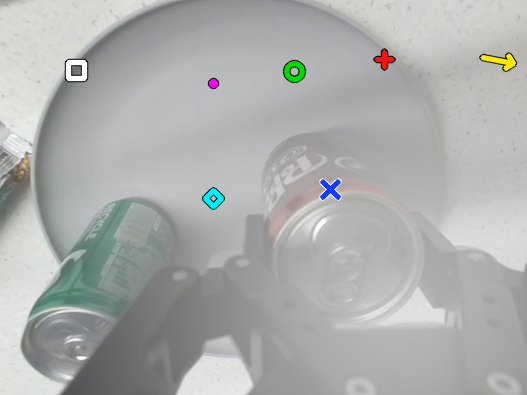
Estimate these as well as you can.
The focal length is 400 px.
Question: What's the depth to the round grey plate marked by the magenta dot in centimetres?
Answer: around 24.1 centimeters

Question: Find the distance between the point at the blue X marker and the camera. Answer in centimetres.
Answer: around 14.0 centimeters

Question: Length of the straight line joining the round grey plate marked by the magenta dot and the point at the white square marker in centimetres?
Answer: around 7.6 centimeters

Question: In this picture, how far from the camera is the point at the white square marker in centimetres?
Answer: around 22.2 centimeters

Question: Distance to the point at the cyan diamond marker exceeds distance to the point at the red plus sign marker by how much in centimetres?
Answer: around 4.2 centimeters

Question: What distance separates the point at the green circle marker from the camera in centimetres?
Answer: around 24.0 centimeters

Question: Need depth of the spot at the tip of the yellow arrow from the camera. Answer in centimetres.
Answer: around 24.6 centimeters

